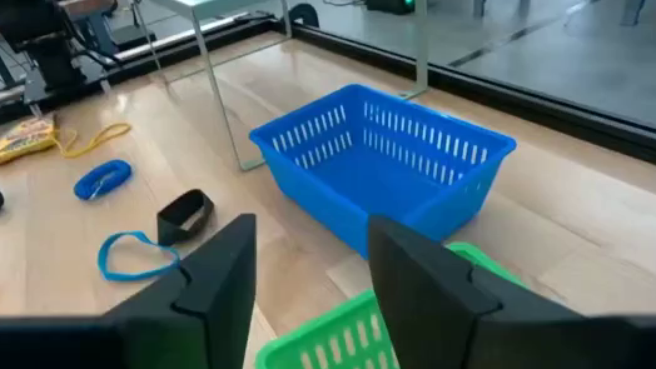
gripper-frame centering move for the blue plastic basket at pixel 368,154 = Right 6.8 centimetres, down 6.3 centimetres
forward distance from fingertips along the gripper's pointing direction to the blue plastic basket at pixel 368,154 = 24.4 centimetres
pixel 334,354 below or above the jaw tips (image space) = Below
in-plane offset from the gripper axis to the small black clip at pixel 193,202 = Left 8.1 centimetres, down 9.1 centimetres
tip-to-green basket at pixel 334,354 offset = Right 1.4 centimetres, down 8.5 centimetres, forward 4.1 centimetres
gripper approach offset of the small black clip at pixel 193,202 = 20.4 centimetres
